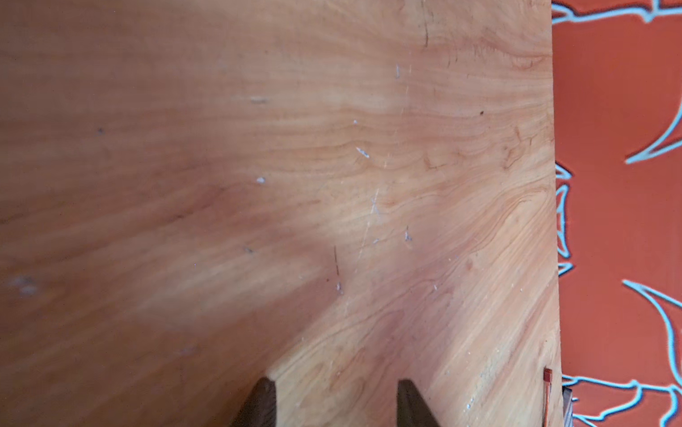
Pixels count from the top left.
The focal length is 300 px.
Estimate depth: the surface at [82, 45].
Around 2.6 inches
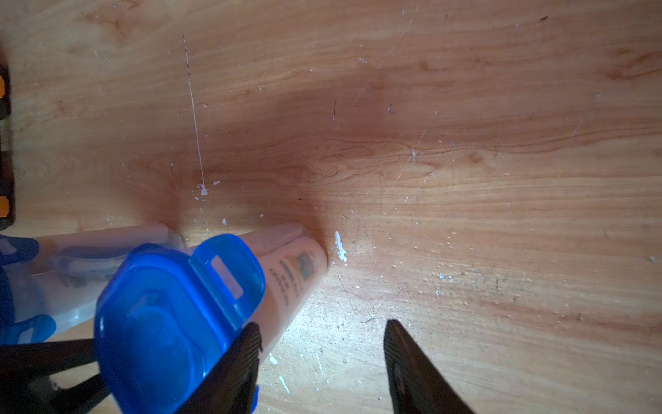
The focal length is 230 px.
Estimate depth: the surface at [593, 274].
Around 6.6 inches
